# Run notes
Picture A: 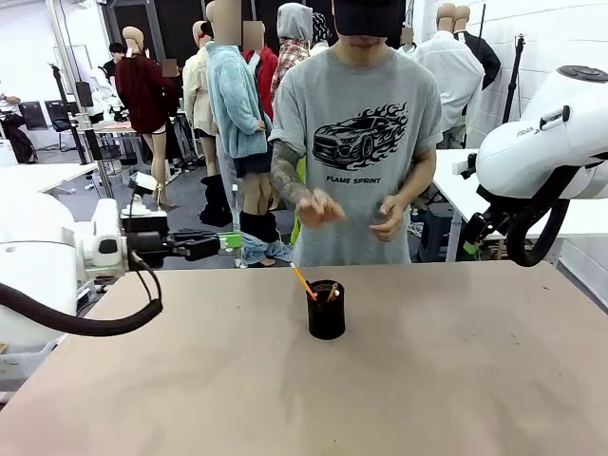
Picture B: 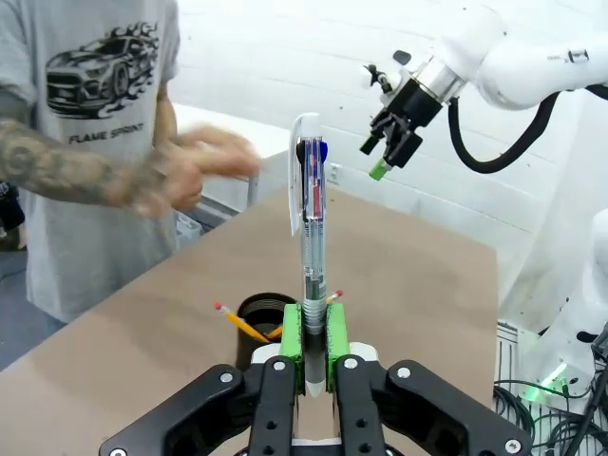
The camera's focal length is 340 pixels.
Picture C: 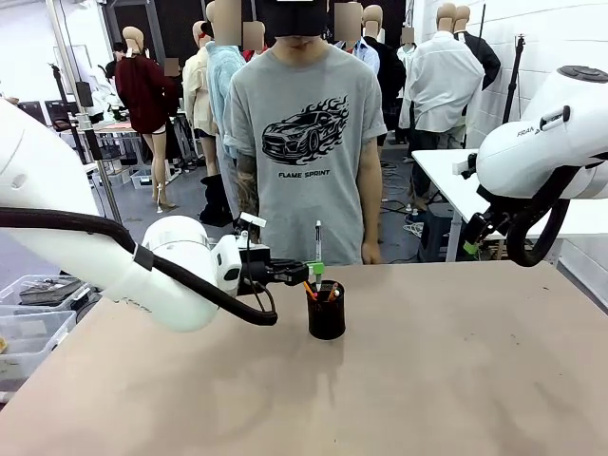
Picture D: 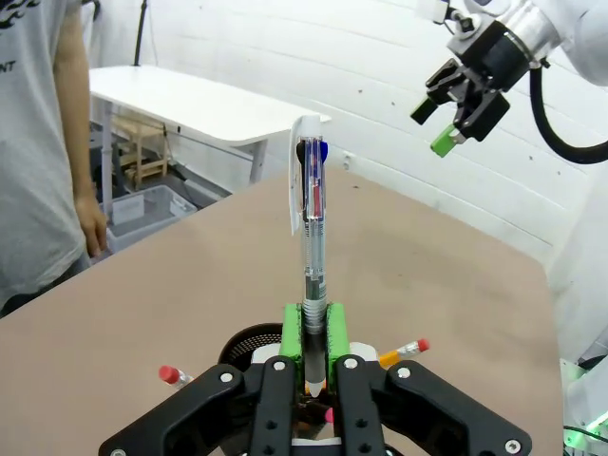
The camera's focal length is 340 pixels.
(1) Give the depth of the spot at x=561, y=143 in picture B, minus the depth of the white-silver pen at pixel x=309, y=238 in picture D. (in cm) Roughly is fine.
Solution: 119 centimetres
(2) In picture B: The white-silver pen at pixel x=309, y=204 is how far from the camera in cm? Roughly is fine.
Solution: About 12 centimetres
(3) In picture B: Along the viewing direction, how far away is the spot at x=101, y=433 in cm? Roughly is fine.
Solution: About 30 centimetres
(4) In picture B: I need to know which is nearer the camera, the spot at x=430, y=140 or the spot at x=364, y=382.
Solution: The spot at x=364, y=382
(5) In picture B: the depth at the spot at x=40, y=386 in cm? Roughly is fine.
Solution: About 32 centimetres
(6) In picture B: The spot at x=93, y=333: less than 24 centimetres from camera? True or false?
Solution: False
